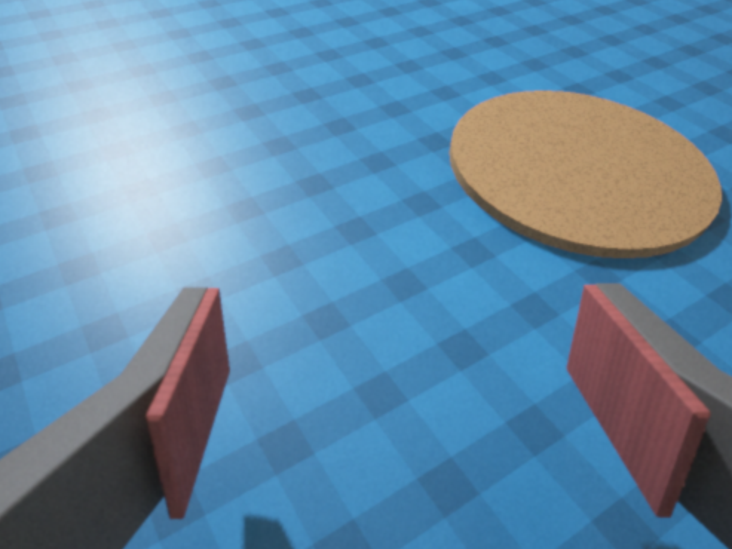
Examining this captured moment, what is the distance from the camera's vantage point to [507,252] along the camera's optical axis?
16.1 cm

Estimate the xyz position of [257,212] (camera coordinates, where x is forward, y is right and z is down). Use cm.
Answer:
(16.7, -3.4, -1.9)

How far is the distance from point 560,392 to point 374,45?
181mm

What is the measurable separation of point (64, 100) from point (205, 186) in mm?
80

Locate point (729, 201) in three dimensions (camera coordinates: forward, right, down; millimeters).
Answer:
(184, 120, -24)

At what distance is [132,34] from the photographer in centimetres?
24.2

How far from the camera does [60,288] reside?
5.58 inches

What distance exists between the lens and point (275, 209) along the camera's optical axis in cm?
16.8

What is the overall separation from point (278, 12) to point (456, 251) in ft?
0.575

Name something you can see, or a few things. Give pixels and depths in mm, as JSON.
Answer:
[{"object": "coaster", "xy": [584, 174], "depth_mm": 183}]

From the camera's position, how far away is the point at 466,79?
230 millimetres

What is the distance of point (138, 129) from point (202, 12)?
102 mm

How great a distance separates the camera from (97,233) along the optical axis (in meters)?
0.156

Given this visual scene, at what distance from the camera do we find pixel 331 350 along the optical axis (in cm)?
13.4

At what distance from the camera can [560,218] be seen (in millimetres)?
167
